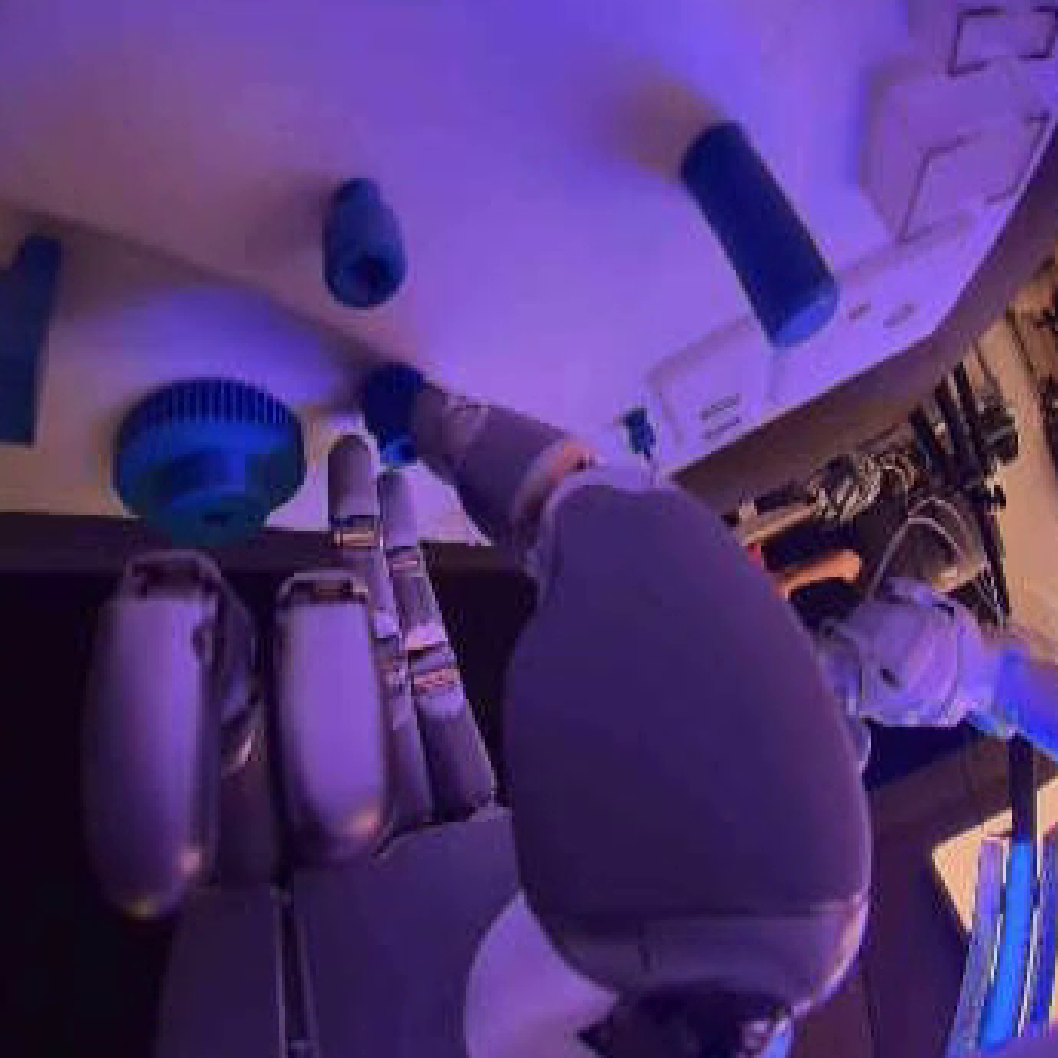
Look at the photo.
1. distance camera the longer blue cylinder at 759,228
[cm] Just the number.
5.7
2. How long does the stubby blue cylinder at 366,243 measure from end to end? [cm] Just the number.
1.8
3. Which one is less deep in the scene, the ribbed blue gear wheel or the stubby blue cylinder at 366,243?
stubby blue cylinder
